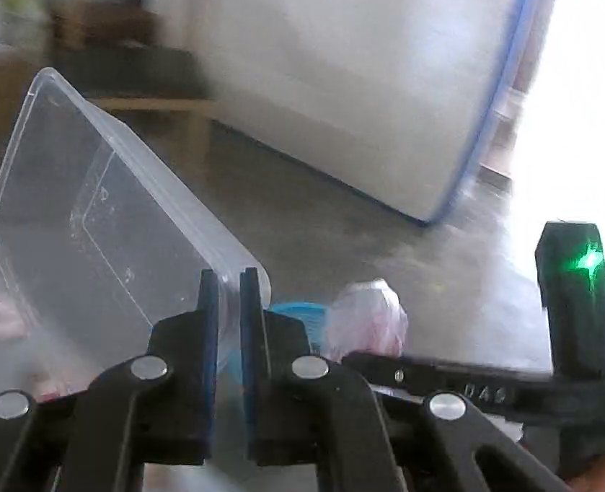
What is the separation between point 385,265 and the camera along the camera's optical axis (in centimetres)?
127.2

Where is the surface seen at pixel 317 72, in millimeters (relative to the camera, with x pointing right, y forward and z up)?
(62, 1416, 579)

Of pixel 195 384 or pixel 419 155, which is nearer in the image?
pixel 195 384

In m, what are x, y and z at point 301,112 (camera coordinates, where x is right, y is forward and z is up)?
(0.003, 1.512, 0.467)

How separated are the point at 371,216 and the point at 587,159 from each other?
1.497 metres

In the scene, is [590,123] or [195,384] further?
[590,123]

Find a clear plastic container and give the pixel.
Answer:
[99, 220]

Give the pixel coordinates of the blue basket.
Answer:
(300, 314)

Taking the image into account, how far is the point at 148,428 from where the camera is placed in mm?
71

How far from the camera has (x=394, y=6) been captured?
47.34 inches

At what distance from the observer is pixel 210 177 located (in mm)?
1423

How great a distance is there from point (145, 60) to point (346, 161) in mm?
757

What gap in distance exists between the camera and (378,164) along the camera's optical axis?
1462 mm

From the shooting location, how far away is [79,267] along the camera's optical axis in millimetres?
211

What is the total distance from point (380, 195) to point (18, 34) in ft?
5.030

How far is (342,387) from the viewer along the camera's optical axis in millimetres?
80

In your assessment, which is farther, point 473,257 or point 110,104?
point 473,257

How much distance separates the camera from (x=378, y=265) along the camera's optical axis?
1.271 metres

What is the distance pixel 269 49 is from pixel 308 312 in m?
1.058
